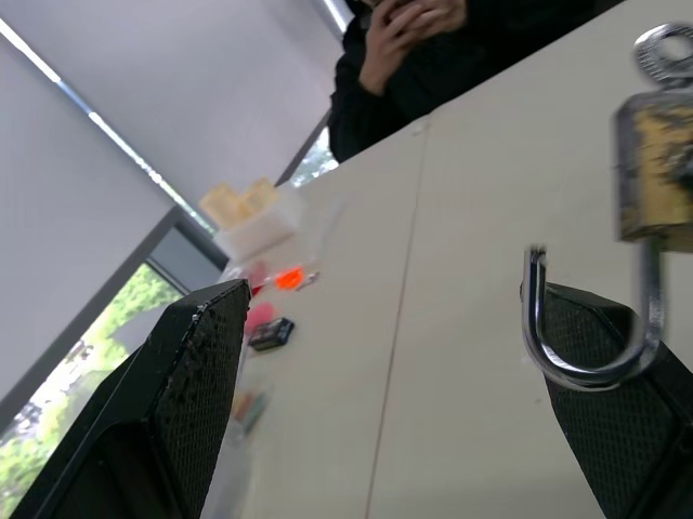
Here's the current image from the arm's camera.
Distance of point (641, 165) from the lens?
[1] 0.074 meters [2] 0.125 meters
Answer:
1
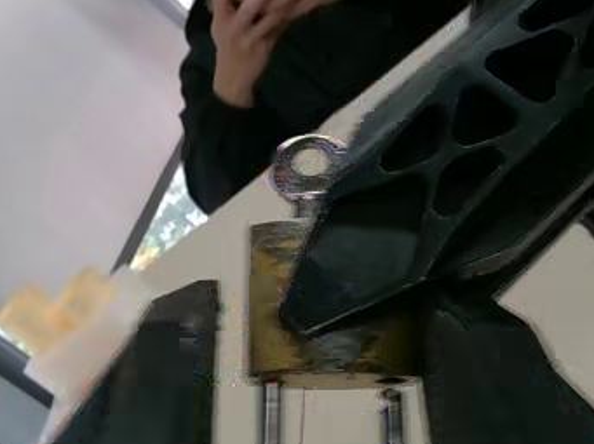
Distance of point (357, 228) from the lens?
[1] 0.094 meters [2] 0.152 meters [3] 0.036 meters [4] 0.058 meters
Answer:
1
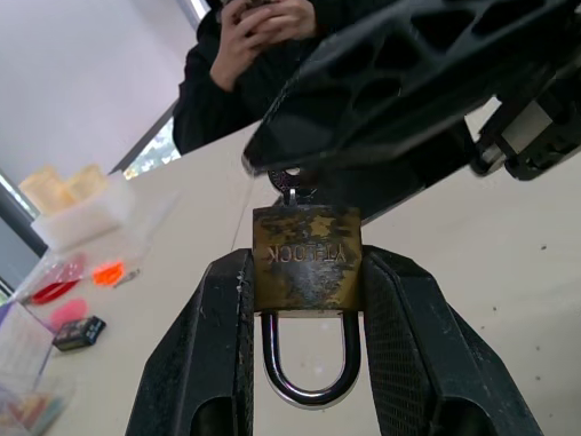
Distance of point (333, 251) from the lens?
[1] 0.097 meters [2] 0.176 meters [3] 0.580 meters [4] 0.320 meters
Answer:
1
